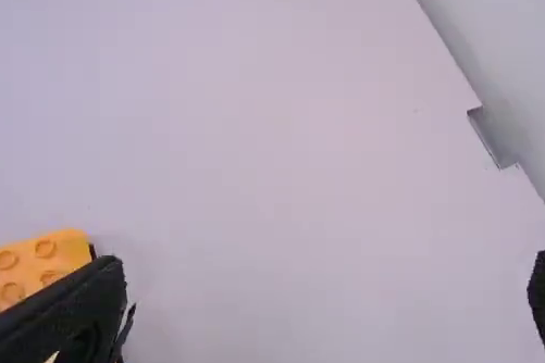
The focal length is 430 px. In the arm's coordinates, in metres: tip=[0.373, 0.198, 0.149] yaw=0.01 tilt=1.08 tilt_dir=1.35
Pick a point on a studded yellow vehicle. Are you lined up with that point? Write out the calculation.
Studded yellow vehicle: pixel (71, 251)
Where the gripper would land, going straight down: (203, 350)
Gap right in the image ≈ -0.077 m
Gap up in the image ≈ 0.039 m
Image right, in the arm's axes = (cos(yaw), sin(yaw)) = (cos(0.01), sin(0.01)) = (1.000, 0.010)
Image up, in the arm's axes = (-sin(yaw), cos(yaw)) = (-0.010, 1.000)
Move = gap right * image right + gap up * image up = -0.077 * (1.000, 0.010) + 0.039 * (-0.010, 1.000) = (-0.077, 0.038) m
New position = tip + move = (0.373, 0.198) + (-0.077, 0.038) = (0.296, 0.236) m
Length of the move = sqrt((-0.077)^2 + 0.038^2) = 0.086 m
Lined up (within 0.02 m)? 0.086 >= 0.02, so no
